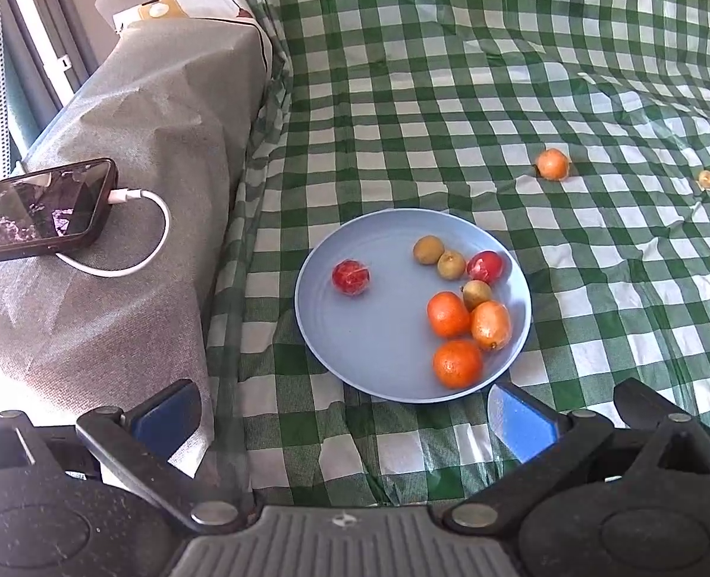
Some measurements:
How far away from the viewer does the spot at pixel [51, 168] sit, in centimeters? I'd estimate 27.7 centimeters.
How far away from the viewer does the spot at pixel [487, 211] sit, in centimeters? I'd estimate 45.5 centimeters.
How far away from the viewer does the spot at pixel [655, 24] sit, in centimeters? I'd estimate 54.9 centimeters.
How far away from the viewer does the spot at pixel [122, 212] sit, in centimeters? I'd estimate 26.2 centimeters.
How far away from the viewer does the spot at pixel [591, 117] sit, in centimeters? I'd estimate 55.0 centimeters.
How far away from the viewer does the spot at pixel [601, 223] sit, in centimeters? I'd estimate 43.5 centimeters.
